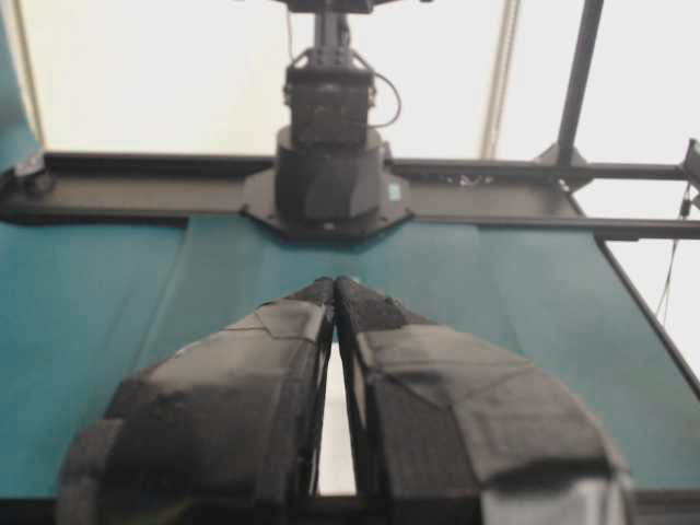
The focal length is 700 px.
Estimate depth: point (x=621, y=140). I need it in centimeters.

127cm.

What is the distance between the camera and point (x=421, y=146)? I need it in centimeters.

127cm.

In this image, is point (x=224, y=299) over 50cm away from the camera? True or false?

True.

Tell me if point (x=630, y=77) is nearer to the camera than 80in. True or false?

True.

